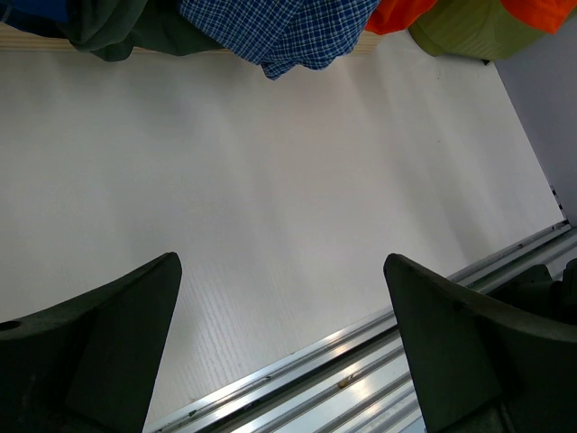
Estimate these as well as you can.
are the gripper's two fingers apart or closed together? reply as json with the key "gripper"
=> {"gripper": "apart"}
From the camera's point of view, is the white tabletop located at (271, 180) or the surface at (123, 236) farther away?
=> the white tabletop located at (271, 180)
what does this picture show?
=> two black gripper fingers reach over a mostly bare whitish surface, with metal rails along its lower right edge and blue, green and orange cloth items at the top.
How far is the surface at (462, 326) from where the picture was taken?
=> 8.9 centimeters
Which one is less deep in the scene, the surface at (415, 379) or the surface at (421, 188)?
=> the surface at (415, 379)
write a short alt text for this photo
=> a robot gripper's black fingers over a pale surface with colourful fabric along the far edge.
